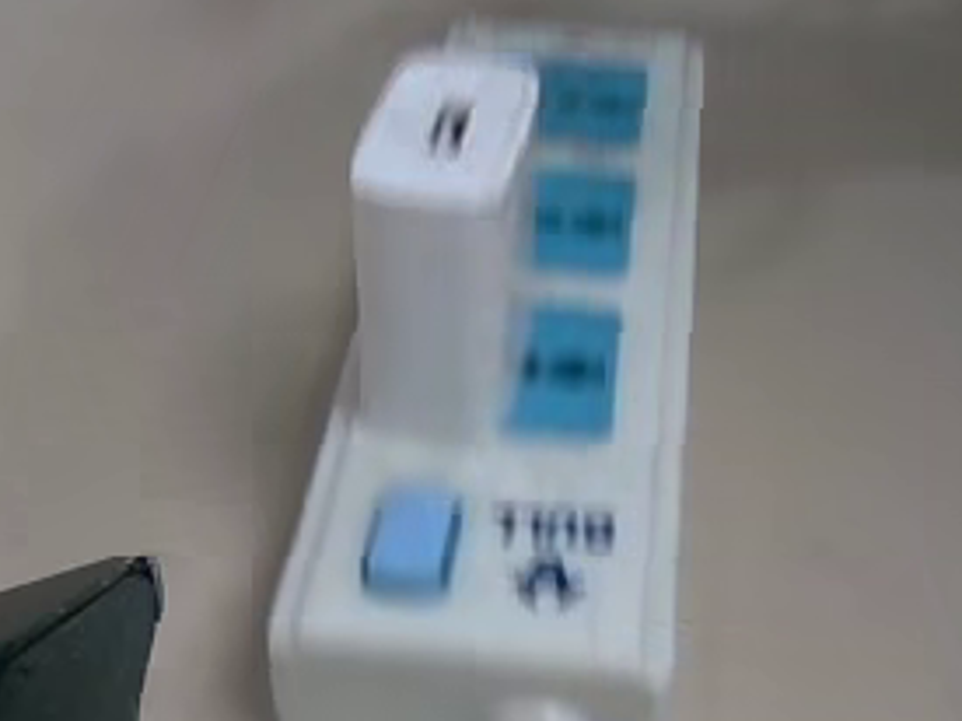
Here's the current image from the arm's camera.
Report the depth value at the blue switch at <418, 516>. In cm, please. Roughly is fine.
~20 cm
